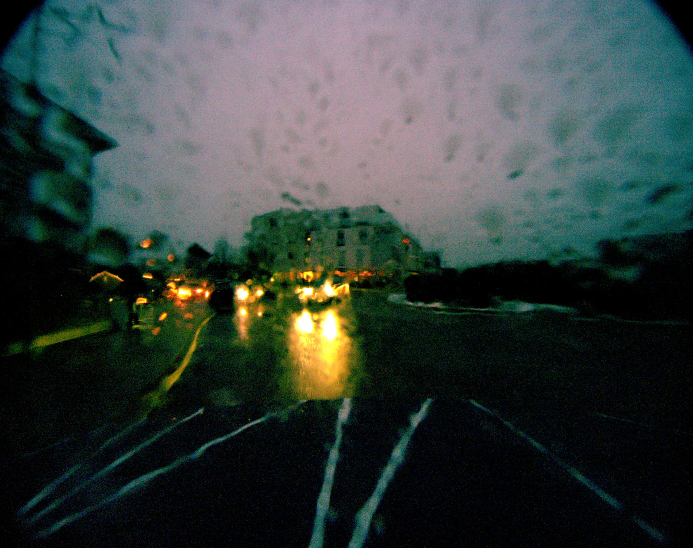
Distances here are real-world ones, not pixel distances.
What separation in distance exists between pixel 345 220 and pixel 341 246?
3927mm

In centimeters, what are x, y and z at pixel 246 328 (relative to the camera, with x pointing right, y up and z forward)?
(-341, -175, 822)

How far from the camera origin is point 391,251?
34.2 meters

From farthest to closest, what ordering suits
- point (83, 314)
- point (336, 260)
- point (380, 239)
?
1. point (336, 260)
2. point (380, 239)
3. point (83, 314)

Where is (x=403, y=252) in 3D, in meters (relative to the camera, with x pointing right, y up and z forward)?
(9.73, 4.28, 42.55)

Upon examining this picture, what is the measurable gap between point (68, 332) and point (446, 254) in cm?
6768

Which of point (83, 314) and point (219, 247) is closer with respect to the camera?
point (83, 314)

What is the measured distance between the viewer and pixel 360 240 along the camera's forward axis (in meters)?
36.4

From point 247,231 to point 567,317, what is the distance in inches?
1849

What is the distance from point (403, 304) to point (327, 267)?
2738 centimetres

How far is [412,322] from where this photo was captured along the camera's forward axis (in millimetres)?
8089

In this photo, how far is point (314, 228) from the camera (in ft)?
131

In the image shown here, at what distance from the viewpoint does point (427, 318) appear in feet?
29.0

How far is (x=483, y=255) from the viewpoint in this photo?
28439 millimetres

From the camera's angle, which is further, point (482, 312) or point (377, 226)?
point (377, 226)

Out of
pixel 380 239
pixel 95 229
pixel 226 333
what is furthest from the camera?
pixel 380 239

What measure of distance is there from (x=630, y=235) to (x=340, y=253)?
53290 millimetres

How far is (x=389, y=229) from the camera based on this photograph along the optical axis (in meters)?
37.3

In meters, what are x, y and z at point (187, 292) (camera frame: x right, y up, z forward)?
(-12.47, -1.18, 18.89)

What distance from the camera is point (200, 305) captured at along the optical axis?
48.0 feet

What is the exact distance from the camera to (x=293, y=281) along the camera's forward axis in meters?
33.2

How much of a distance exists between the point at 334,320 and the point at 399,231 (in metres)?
32.9
